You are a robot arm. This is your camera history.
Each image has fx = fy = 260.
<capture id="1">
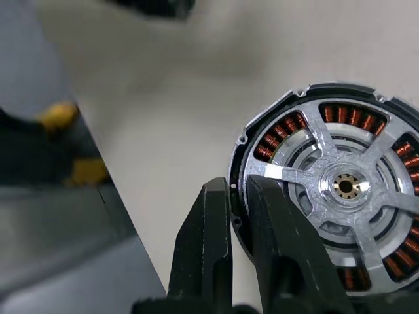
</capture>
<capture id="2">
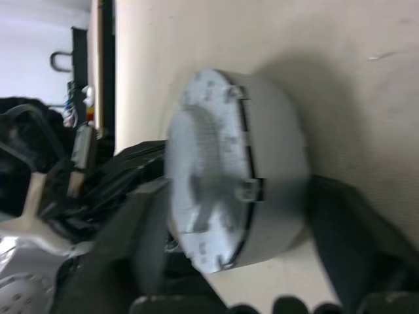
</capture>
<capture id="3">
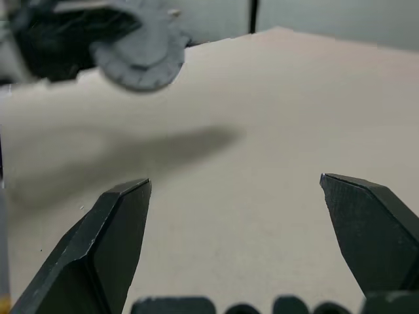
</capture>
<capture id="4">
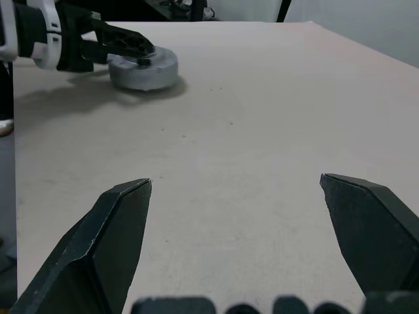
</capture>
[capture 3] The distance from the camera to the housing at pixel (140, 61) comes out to two hundred thirty-seven millimetres.
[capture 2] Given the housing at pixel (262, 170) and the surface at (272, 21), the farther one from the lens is the surface at (272, 21).
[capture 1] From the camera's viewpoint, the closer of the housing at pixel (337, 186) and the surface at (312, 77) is the housing at pixel (337, 186).
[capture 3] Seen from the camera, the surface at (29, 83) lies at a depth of two hundred twenty-six millimetres.
